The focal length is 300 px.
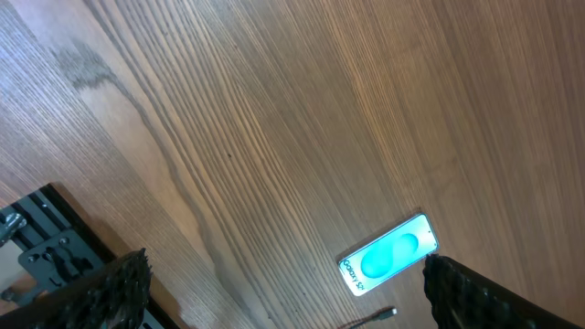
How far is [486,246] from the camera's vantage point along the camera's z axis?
472 mm

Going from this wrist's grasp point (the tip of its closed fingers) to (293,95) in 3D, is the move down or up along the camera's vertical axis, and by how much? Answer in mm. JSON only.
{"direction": "up", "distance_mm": 116}

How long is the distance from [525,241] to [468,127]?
0.789 ft

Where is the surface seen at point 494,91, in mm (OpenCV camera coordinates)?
(275, -101, 402)

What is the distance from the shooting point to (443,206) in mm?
435

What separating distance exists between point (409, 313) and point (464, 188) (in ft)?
0.73

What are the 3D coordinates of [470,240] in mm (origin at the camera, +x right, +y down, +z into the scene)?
(278, 119, 462)

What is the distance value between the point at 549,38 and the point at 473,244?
311mm

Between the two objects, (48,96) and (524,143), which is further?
(524,143)

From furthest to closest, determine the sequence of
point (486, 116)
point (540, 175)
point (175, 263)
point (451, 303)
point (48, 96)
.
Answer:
point (540, 175) > point (486, 116) > point (175, 263) > point (48, 96) > point (451, 303)

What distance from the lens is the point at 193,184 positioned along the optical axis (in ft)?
1.17

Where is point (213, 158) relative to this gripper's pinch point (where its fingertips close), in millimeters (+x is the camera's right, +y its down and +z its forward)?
(-94, -42, 257)

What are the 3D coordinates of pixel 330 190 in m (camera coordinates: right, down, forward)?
(0.049, 0.033, 0.392)

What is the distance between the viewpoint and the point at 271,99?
0.35 metres

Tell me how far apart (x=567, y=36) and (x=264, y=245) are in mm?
501

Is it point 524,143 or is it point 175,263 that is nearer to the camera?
point 175,263

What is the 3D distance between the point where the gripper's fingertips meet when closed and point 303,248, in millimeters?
323

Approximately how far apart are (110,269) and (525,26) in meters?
0.52

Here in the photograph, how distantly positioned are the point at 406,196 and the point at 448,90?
0.500 feet

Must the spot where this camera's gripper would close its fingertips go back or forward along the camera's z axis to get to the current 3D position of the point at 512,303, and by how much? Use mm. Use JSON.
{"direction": "back", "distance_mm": 31}

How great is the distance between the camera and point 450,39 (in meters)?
0.37

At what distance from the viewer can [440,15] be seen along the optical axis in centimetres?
36.1

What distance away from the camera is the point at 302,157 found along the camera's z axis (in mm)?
373

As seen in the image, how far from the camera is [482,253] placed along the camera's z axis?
47.5 centimetres

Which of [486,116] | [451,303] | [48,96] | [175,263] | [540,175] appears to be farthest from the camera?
[540,175]

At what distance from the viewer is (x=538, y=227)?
0.48 meters
